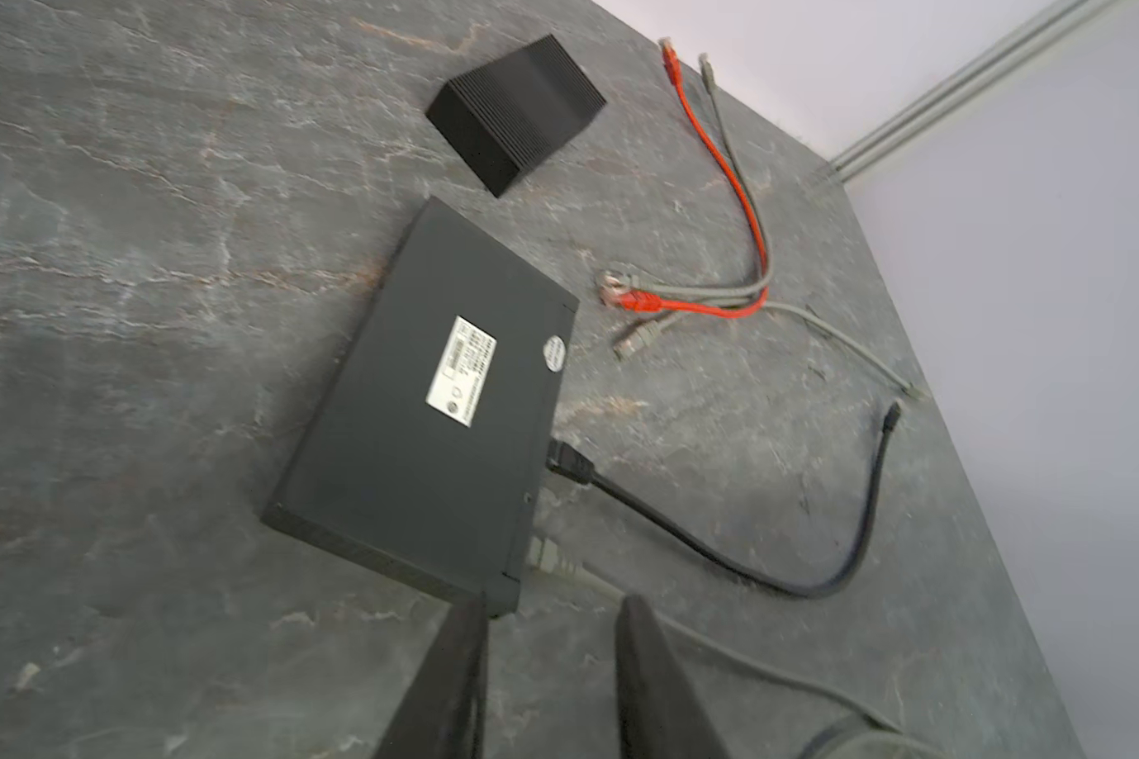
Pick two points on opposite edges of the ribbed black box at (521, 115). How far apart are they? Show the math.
Real size ≈ 6.8 cm
Edge pixels: (482, 66), (552, 153)
Size in the image = sqrt((552 - 482)^2 + (153 - 66)^2) = 112 px
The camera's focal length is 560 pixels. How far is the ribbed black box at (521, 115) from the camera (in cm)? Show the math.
Depth = focal length * real size / size in the image = 560 * 6.8 / 112 = 34.0 cm
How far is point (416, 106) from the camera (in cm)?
34.4
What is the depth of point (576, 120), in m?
0.40
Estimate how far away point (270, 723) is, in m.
0.18
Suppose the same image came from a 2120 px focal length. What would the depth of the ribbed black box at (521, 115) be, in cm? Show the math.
Depth = focal length * real size / size in the image = 2120 * 6.8 / 112 = 128.7 cm
